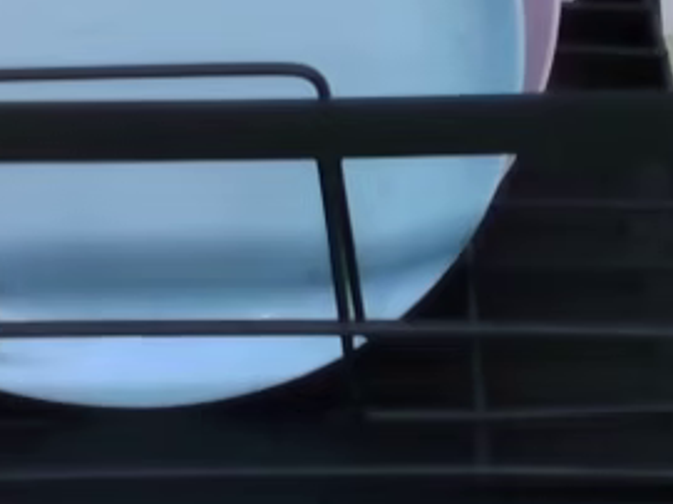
Which one is closer to the lens, the point at <614, 433> or the point at <413, 132>, in this image?
point at <413, 132>
Please report the distance between the lens and the point at <222, 438>. In centimetres, please.
38.7
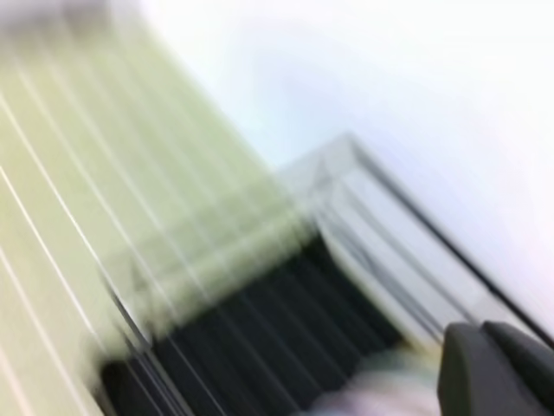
Which one is closer to the lens, the point at <534, 189> or the point at <161, 29>, in this image?
point at <534, 189>
Please report the distance between the lens and the point at <345, 49>. In centimetres, please.
48.0
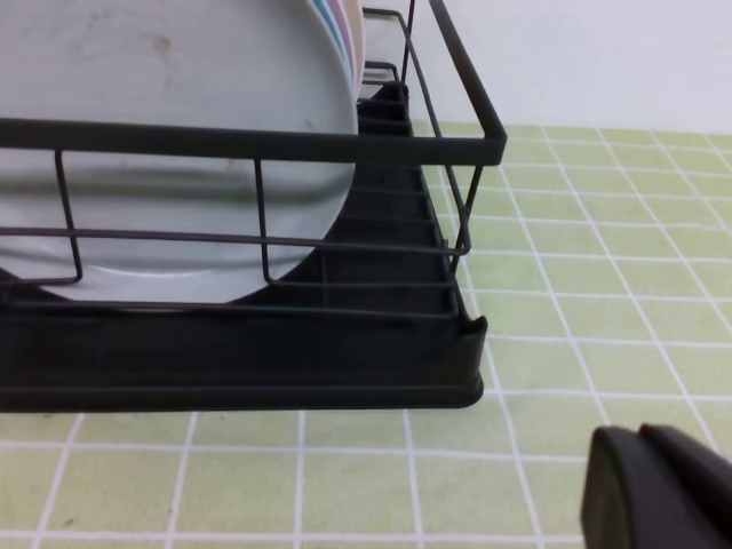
Which one is closer to the lens, the point at <172, 462> or the point at <325, 355>, in this image?
point at <172, 462>
Please report the distance between the lens and the point at <625, 54>. In centimetres, please.
57.2
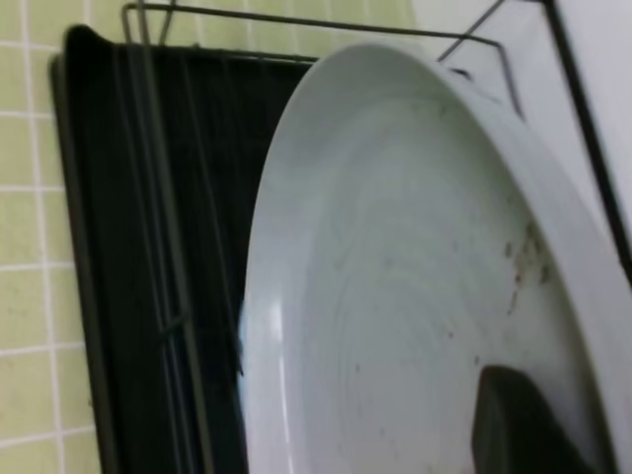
Please report the distance between the lens and the point at <148, 326>. In centimetres, please.
38.6
